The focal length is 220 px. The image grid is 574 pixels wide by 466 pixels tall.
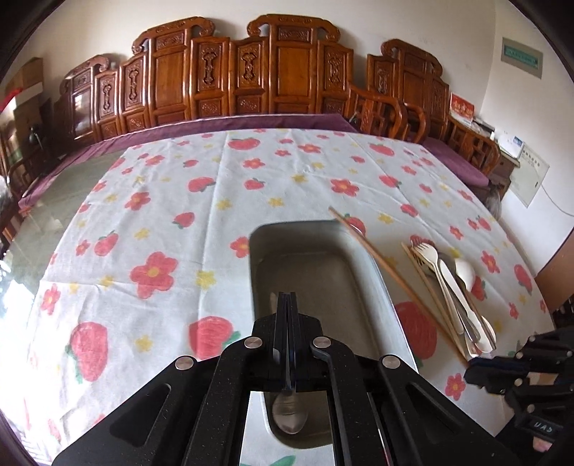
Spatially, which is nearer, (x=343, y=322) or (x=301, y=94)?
(x=343, y=322)

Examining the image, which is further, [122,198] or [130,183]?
[130,183]

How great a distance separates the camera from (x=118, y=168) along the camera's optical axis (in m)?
0.425

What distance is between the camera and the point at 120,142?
840 mm

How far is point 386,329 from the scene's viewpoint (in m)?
0.181

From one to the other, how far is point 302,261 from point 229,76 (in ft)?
3.865

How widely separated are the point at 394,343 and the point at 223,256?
0.703 feet

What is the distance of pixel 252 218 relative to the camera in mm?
315

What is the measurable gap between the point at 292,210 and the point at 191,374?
291 mm

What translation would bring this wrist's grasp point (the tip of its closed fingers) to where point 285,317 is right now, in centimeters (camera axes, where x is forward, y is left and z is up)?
(-2.9, 0.0, 0.0)

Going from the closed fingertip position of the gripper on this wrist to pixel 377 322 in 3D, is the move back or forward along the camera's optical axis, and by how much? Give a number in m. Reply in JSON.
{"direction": "forward", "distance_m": 0.068}

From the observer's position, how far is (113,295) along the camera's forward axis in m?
0.211

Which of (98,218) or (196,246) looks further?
(98,218)

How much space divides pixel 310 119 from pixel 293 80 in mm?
272

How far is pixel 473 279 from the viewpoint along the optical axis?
0.237 m

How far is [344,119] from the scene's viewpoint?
1.079 m

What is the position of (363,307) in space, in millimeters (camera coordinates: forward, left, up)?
(228, -85, -71)

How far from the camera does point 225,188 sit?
0.364m

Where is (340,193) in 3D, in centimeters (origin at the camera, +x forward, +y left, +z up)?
(37.2, -9.5, 8.8)

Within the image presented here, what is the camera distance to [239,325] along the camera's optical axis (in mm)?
209

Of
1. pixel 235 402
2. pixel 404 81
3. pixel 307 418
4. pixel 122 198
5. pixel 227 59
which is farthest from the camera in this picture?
pixel 404 81

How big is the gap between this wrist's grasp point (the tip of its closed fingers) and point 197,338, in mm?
125

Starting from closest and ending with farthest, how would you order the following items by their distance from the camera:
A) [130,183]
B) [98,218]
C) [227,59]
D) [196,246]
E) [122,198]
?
[196,246]
[98,218]
[122,198]
[130,183]
[227,59]

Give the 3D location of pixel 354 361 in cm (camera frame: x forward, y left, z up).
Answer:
(6.9, -2.5, -4.2)

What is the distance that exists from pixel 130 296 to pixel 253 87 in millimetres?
1187

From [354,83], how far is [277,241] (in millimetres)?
1315

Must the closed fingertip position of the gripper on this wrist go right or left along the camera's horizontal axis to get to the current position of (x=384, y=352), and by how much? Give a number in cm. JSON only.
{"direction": "right", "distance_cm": 9.7}
